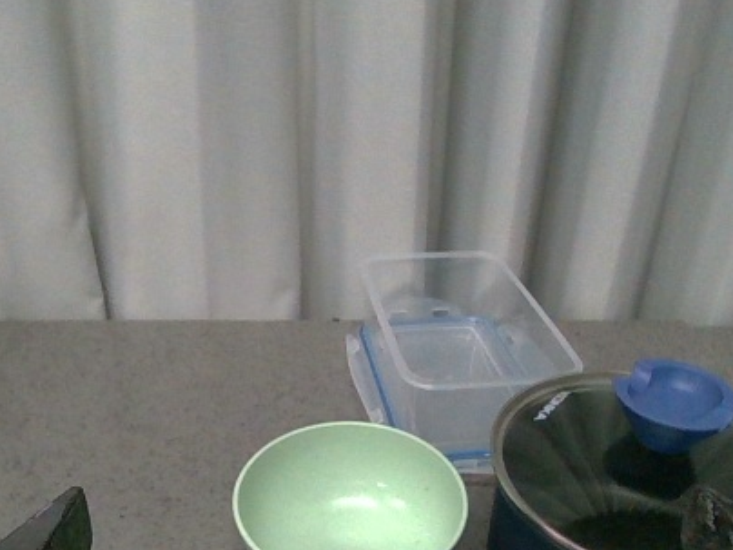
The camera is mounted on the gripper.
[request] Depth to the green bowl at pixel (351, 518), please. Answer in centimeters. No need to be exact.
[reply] That's 45 centimeters.
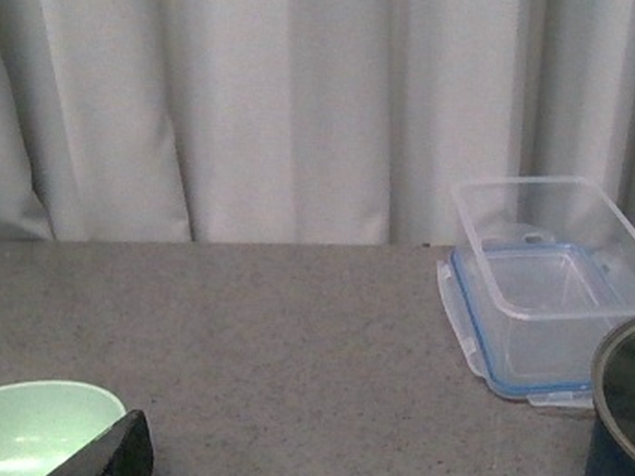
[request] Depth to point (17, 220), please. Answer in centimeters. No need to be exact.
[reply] That's 72 centimeters.
